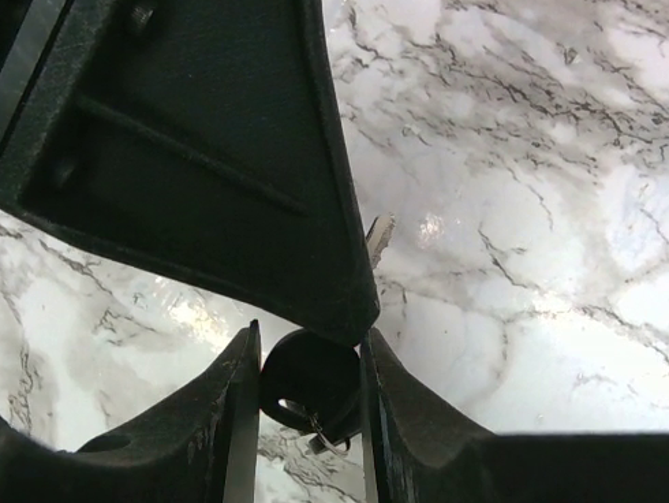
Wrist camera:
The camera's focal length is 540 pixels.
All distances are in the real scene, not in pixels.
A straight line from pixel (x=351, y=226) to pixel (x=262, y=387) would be 2.0 inches long.
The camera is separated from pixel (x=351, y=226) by 4.6 inches.
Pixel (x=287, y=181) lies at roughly 4.3 inches from the camera.
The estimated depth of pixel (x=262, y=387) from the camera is 5.4 inches.
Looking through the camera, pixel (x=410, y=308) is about 8.4 inches away.
